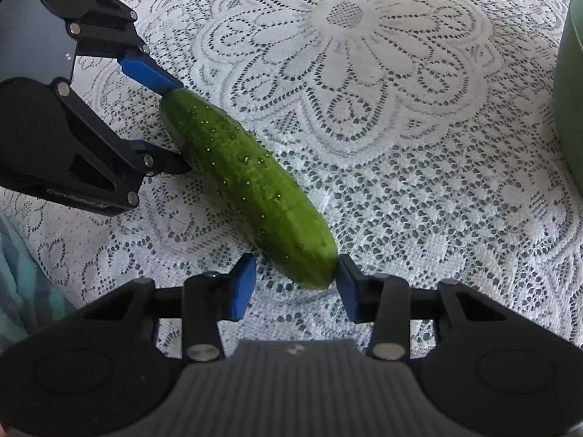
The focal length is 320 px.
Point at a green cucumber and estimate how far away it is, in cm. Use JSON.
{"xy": [283, 224], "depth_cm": 13.3}
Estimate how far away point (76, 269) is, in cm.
19.4
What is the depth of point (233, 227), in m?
0.186
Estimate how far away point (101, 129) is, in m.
0.128
